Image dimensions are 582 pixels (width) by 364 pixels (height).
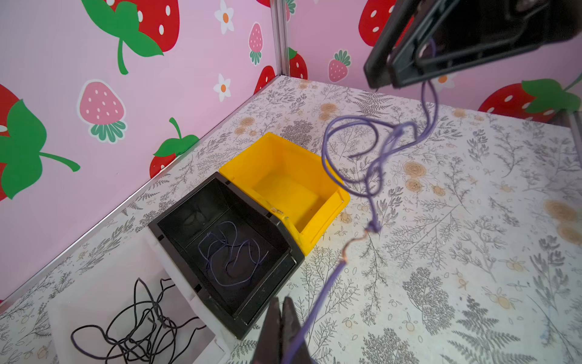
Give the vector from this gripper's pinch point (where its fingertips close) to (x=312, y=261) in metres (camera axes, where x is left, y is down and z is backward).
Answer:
(-0.041, 0.050, -0.203)

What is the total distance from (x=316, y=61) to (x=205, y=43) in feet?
1.108

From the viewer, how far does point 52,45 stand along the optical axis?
0.283 m

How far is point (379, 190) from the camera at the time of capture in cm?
35.8

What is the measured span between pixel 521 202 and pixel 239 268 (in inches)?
17.47

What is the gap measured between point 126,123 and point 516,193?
26.86 inches

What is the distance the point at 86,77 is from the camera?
1.050ft

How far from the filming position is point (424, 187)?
351 mm

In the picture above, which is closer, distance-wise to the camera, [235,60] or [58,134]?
[58,134]

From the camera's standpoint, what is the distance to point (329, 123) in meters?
0.470

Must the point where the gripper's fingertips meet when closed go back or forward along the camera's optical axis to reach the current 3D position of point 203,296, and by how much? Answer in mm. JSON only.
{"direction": "forward", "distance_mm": 117}

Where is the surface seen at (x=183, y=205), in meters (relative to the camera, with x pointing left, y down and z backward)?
(0.146, 0.023, -0.294)

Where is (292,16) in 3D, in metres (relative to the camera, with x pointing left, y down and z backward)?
(-0.026, -0.472, -0.597)

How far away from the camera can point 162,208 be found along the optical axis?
15.68 inches

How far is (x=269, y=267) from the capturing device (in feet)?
0.978

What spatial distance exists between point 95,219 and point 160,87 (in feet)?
0.878

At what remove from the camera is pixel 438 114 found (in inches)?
18.22

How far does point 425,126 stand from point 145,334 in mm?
600

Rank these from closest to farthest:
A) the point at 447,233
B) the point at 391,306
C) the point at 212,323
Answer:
the point at 212,323 < the point at 391,306 < the point at 447,233

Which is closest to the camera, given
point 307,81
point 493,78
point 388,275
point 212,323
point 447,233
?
point 212,323

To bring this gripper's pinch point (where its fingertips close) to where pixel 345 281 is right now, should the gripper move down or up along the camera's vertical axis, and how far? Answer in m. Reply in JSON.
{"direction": "down", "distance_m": 0.068}

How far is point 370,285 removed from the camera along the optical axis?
0.272 m

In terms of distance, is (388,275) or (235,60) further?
(235,60)

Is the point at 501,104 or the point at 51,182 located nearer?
the point at 51,182

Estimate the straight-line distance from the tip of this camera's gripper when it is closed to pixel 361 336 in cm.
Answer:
20.6

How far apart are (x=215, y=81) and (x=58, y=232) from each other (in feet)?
1.384

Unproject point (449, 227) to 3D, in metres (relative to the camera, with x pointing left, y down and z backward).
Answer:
(-0.249, 0.055, -0.306)
